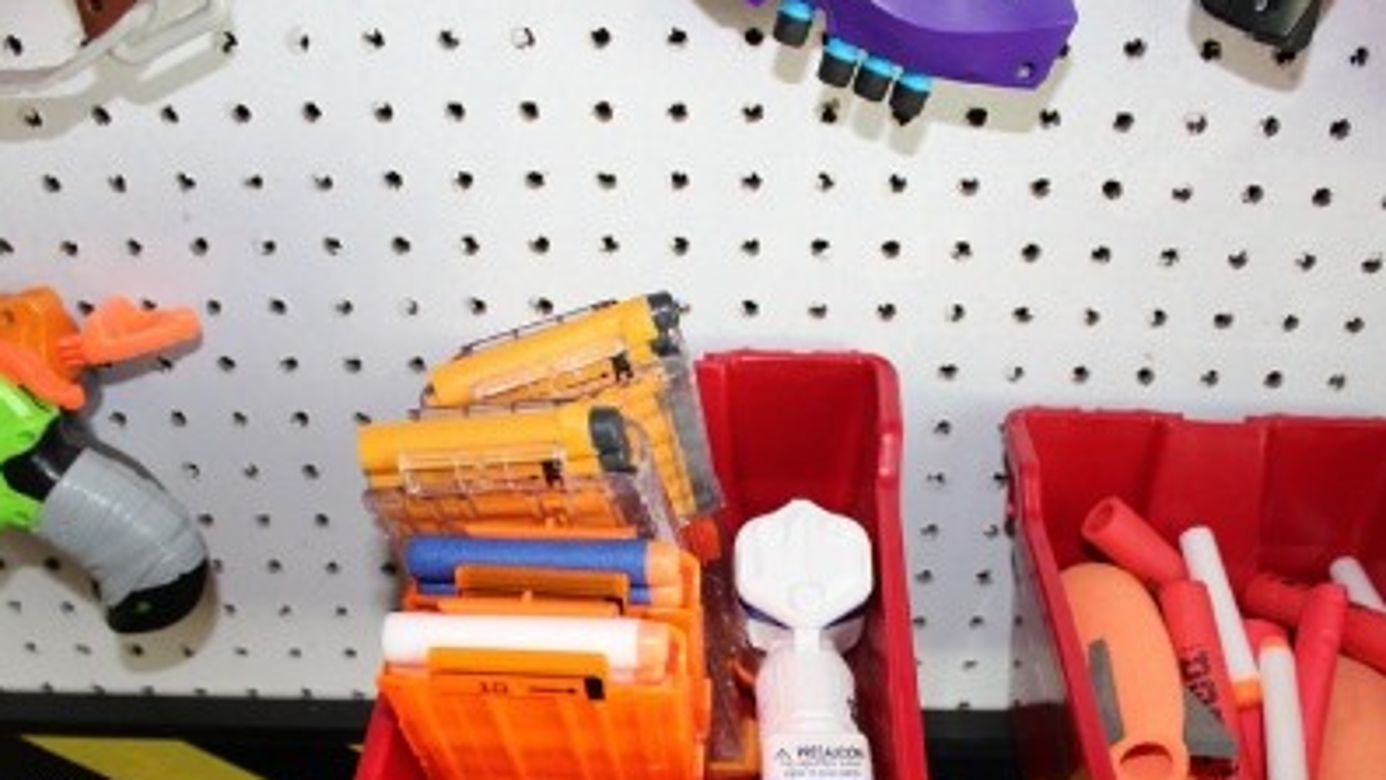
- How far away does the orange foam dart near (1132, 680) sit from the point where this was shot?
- 0.660 metres
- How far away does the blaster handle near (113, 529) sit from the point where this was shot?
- 0.671 metres
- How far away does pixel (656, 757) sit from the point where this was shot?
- 0.606 metres
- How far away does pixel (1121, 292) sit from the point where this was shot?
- 0.693 metres
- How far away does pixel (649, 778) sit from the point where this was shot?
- 0.615 metres
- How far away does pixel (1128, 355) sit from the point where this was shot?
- 0.708 metres
